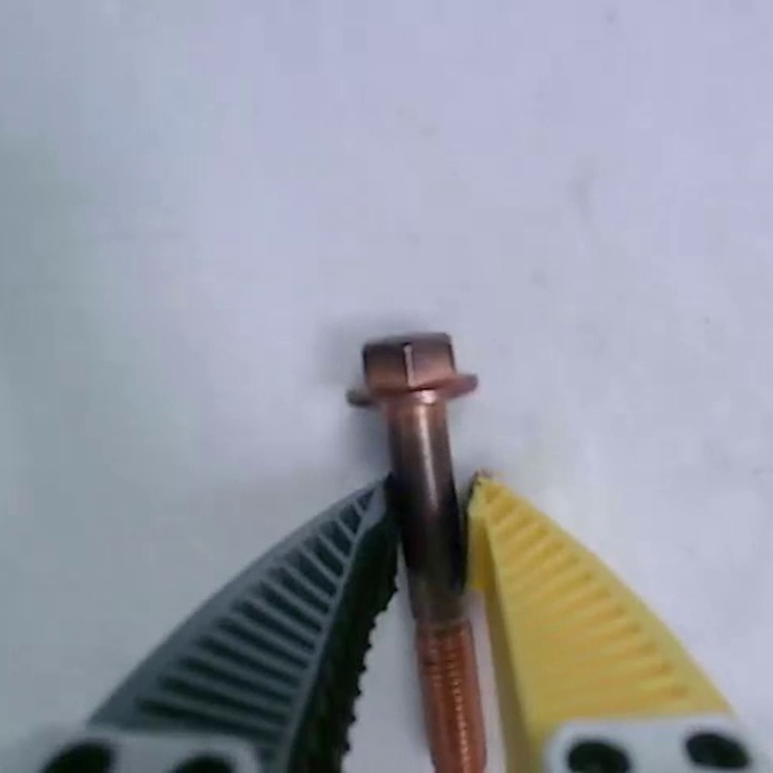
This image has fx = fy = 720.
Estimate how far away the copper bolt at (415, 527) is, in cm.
11.0
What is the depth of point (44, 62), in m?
0.12
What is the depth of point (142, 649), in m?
0.13
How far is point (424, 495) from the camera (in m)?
0.11
